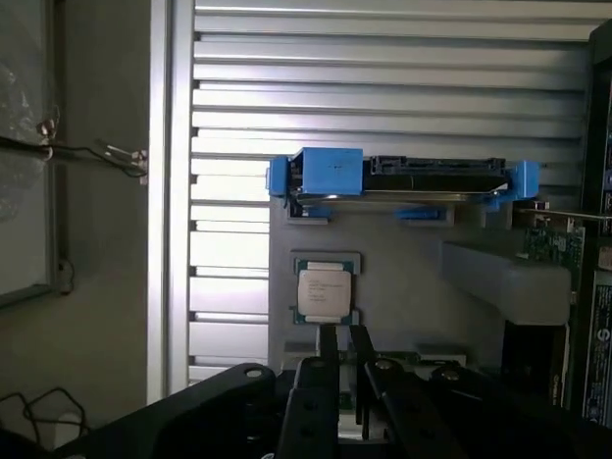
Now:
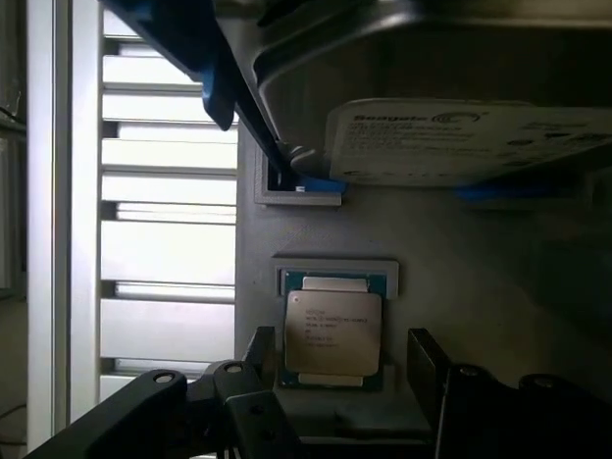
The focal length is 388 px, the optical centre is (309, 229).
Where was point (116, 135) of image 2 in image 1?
[197, 182]
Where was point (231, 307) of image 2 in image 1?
[266, 281]
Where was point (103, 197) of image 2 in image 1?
[191, 218]
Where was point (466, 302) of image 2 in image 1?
[399, 276]
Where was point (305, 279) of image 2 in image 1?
[308, 263]
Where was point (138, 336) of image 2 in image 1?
[211, 299]
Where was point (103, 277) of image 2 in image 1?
[191, 264]
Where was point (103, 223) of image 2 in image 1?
[191, 233]
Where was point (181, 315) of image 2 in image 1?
[237, 286]
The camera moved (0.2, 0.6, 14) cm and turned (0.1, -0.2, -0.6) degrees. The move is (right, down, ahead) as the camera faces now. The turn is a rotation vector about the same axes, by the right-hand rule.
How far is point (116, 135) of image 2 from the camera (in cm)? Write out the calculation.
Same point in image 1: (197, 182)
Lens distortion: small
With the camera's turn undone = (197, 182) rotated by (-0.1, 0.2, 0.6) degrees = (199, 182)
Parallax in x = 199 - 116 = 83 px
Pixels from centre = 199 - 309 = -110 px
Depth = (focal length · move right - pixels from centre · move ahead) / parallax = (388 · 0.2 - (-110) · 14) / 83 = (77.6 - (-1540)) / 83 = 1617.6 / 83 = 19.5 cm
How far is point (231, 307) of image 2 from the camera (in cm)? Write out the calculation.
Same point in image 1: (266, 281)
Lens distortion: small
With the camera's turn undone = (266, 281) rotated by (-0.1, 0.2, 0.6) degrees = (267, 281)
Parallax in x = 267 - 231 = 36 px
Pixels from centre = 267 - 309 = -42 px
Depth = (focal length · move right - pixels from centre · move ahead) / parallax = (388 · 0.2 - (-42) · 14) / 36 = (77.6 - (-588)) / 36 = 665.6 / 36 = 18.5 cm
